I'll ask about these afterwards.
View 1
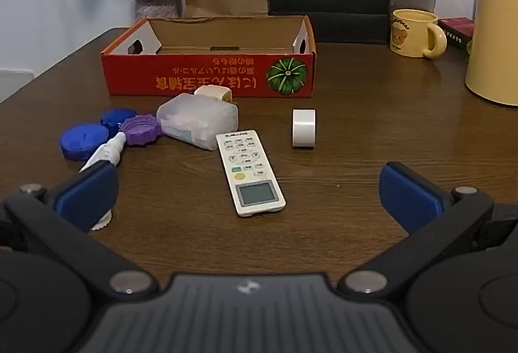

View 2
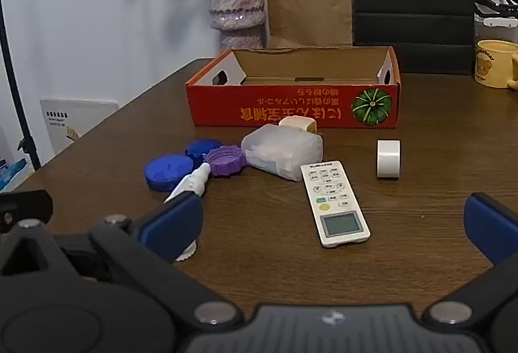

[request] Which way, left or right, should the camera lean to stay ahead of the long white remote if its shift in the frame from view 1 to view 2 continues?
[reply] Right.
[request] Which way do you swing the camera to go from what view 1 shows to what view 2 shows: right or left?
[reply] Left.
